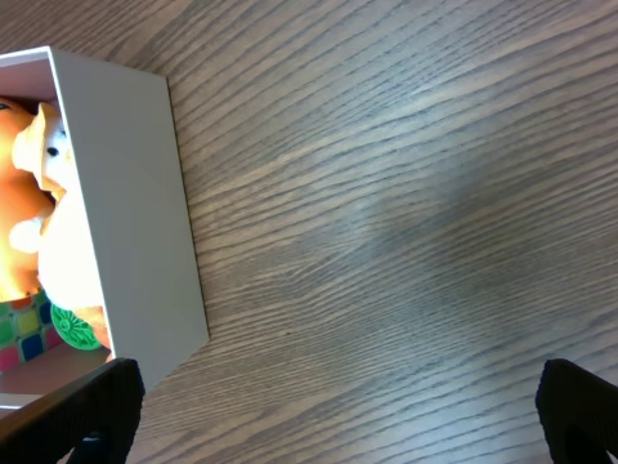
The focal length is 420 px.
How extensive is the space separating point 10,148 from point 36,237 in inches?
2.40

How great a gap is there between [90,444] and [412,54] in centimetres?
23.7

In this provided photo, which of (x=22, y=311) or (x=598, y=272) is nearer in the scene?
(x=598, y=272)

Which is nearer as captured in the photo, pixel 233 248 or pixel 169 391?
pixel 233 248

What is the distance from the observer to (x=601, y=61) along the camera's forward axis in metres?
0.213

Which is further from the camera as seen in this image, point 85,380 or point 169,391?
point 169,391

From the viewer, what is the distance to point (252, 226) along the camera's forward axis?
29.1 cm

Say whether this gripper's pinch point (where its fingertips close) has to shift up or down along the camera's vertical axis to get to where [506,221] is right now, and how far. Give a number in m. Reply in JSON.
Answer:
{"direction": "up", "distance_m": 0.041}

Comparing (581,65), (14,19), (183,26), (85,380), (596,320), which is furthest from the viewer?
(14,19)

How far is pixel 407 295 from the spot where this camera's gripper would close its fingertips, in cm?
18.3

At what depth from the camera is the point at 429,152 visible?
0.248m

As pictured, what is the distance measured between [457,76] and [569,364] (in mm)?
195

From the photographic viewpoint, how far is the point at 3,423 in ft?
0.224

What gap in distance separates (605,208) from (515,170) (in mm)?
54

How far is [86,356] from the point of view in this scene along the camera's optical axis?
1.019 feet

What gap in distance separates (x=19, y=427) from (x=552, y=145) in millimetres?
256

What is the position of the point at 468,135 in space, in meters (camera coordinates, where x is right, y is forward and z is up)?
(0.094, 0.240, 0.056)

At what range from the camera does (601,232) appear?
0.229 metres

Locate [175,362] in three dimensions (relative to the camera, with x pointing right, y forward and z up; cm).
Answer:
(-8.5, 27.4, -8.4)

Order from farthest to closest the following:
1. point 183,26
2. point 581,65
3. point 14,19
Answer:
point 14,19 → point 183,26 → point 581,65

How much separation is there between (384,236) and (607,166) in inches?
5.19

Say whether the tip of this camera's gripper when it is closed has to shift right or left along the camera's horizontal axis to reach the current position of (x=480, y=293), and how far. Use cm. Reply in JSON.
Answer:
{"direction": "right", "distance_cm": 10.2}

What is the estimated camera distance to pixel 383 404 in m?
0.288

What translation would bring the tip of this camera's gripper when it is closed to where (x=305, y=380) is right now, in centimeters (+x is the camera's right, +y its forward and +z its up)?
(-0.7, 20.7, -7.3)

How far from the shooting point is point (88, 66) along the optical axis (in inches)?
8.84

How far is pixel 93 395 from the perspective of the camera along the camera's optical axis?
0.265 ft

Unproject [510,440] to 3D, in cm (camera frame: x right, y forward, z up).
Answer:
(13.3, 26.6, -13.7)
